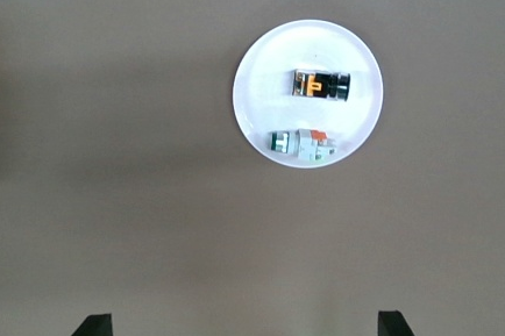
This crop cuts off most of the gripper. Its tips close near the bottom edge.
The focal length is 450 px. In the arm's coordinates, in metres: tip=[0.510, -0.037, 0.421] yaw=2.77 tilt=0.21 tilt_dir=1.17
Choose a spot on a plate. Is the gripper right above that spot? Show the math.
Plate: pixel (268, 108)
Where the gripper would land: (264, 95)
Error right in the picture: about 0.004 m
Error up in the picture: about -0.017 m
Picture right, in the arm's axes = (cos(yaw), sin(yaw)) = (cos(2.77), sin(2.77)) = (-0.932, 0.363)
Picture up, in the arm's axes = (-sin(yaw), cos(yaw)) = (-0.363, -0.932)
Move = error right * picture right + error up * picture up = 0.004 * (-0.932, 0.363) + (-0.017) * (-0.363, -0.932) = (0.002, 0.017) m
New position = tip + move = (0.510, -0.037) + (0.002, 0.017) = (0.512, -0.020) m
Length of the move = sqrt(0.002^2 + 0.017^2) = 0.017 m
Lined up (within 0.02 m)? 0.017 < 0.02, so yes
